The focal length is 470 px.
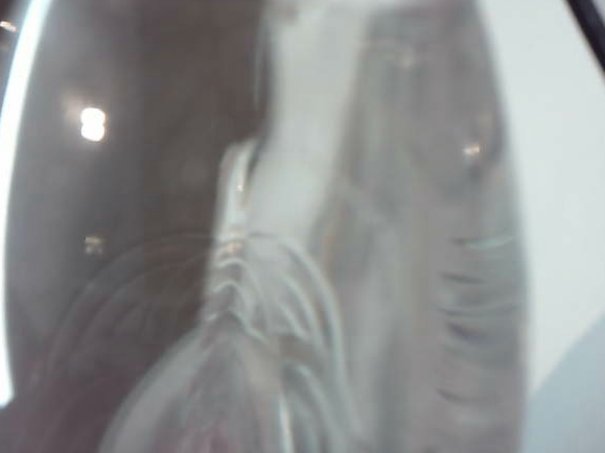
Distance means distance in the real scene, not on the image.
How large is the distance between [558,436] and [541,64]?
0.141 metres

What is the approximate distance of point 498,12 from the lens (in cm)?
20.9

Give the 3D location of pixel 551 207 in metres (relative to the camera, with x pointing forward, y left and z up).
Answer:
(0.180, -0.094, 0.007)

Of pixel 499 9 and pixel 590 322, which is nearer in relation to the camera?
pixel 590 322

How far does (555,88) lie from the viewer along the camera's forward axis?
179 millimetres

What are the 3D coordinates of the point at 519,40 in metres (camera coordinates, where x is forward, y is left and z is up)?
(0.196, -0.090, 0.077)

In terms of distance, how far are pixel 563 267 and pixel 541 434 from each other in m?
0.065

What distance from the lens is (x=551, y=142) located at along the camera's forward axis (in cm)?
18.0

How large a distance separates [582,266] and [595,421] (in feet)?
0.170

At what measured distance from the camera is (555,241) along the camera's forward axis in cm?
17.7

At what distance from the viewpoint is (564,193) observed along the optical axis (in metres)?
0.174

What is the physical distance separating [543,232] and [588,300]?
3.0cm

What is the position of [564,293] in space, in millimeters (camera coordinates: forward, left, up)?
(173, -95, -24)

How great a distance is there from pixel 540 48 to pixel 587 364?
119mm

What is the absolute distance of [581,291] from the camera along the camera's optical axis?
6.56 inches

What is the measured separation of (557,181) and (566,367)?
6.8 centimetres

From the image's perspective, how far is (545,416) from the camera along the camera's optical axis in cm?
18.0

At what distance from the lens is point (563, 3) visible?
0.176 m

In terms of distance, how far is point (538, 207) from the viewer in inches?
7.30
